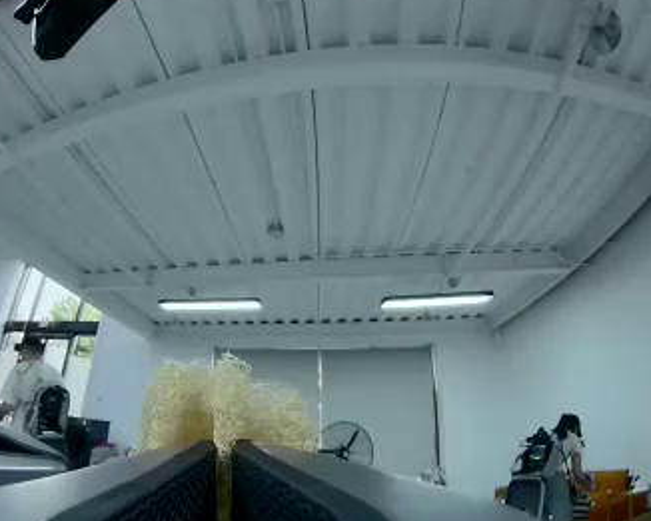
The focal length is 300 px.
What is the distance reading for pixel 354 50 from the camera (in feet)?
4.539

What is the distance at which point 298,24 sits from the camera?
127.5cm

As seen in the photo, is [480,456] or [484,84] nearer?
[484,84]

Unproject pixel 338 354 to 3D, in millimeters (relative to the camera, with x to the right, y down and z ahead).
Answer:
(227, 1388, 4454)

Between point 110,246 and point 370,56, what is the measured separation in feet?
8.833

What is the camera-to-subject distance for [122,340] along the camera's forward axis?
156.24 inches

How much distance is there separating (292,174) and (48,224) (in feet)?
7.593

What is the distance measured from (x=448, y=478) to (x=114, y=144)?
521.8cm

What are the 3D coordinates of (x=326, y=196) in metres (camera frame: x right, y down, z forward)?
(0.016, -0.489, 2.348)

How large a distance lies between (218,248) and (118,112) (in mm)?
1636

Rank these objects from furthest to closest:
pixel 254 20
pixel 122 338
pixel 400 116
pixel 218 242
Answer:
pixel 122 338 → pixel 218 242 → pixel 400 116 → pixel 254 20

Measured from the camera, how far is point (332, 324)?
14.945 feet

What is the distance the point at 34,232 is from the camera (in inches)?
81.29

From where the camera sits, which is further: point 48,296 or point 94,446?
point 48,296

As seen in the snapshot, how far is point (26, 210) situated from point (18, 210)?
0.105 metres

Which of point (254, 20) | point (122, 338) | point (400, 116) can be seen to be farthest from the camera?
point (122, 338)

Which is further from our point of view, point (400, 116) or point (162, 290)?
point (162, 290)

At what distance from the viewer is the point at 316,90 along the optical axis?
64.11 inches

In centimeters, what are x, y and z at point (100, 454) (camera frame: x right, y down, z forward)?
(-268.4, 246.9, 261.6)

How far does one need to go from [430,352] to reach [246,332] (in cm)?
281.7

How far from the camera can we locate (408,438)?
3.925m

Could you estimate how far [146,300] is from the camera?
11.346 ft

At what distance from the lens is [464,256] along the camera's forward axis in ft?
10.005
